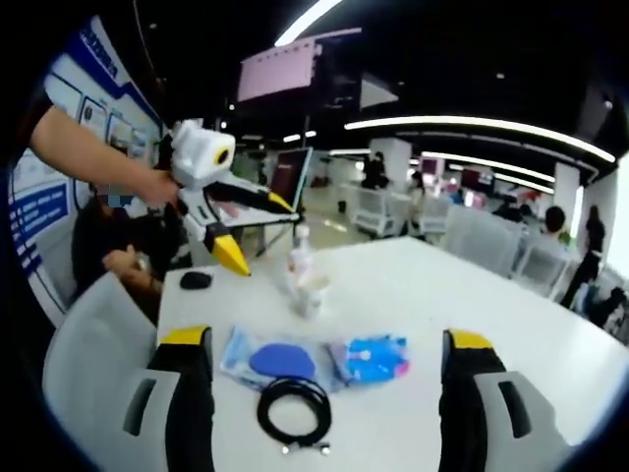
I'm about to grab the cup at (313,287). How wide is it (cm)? I'd say 5.8 centimetres.
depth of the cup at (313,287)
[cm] 42.9 centimetres from the camera.
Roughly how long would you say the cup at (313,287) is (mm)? Estimated 98 millimetres.
